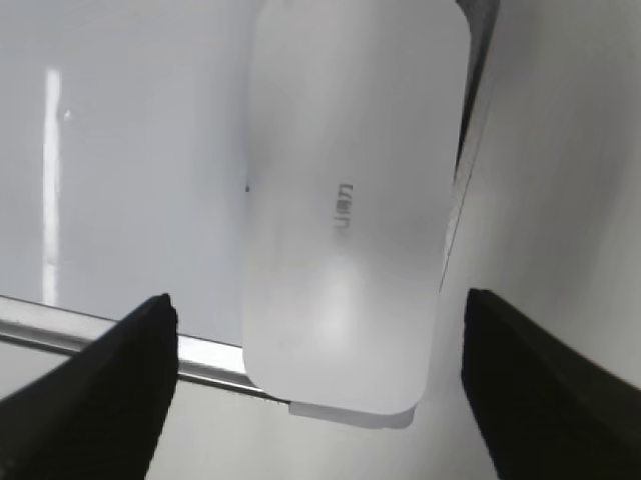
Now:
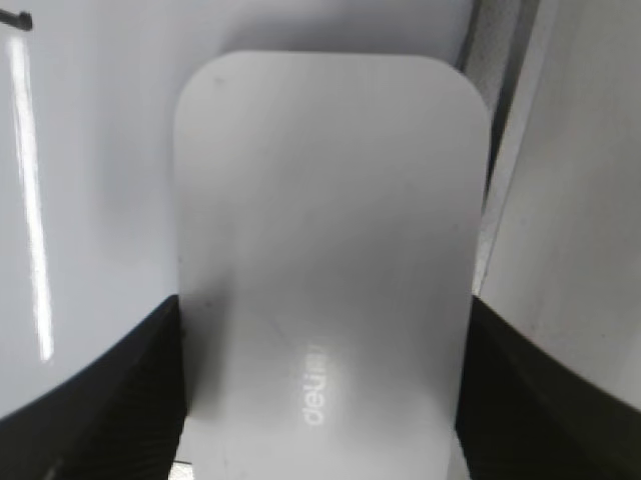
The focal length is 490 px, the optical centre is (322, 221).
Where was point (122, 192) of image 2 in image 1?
[198, 109]
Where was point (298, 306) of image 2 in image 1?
[333, 164]
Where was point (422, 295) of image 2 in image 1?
[421, 157]
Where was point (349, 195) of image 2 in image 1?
[373, 82]
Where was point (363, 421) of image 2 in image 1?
[374, 258]
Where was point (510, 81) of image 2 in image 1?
[490, 28]
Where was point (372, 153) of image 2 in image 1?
[390, 53]
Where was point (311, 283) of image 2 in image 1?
[343, 146]
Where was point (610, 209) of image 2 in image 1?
[569, 141]
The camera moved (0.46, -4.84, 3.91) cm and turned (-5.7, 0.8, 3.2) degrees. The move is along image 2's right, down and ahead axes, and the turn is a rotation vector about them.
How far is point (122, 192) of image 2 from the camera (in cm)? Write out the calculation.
In image 1: (198, 109)
Lens distortion: small
Without the rotation = (198, 109) rotated by (5.7, -0.8, -3.2) degrees = (179, 63)
Parallax in y = 63 - 192 = -129 px
Pixels from centre = 63 - 221 = -158 px
Depth = (focal length · move down - pixels from centre · move ahead) / parallax = (490 · (-4.84) - (-158) · 3.91) / (-129) = (-2371.6 - (-617.78)) / (-129) = -1753.82 / (-129) = 13.6 cm
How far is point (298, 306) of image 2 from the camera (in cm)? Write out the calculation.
In image 1: (333, 164)
Lens distortion: small
Without the rotation = (333, 164) rotated by (5.7, -0.8, -3.2) degrees = (322, 114)
Parallax in y = 114 - 306 = -192 px
Pixels from centre = 114 - 221 = -107 px
Depth = (focal length · move down - pixels from centre · move ahead) / parallax = (490 · (-4.84) - (-107) · 3.91) / (-192) = (-2371.6 - (-418.37)) / (-192) = -1953.23 / (-192) = 10.2 cm
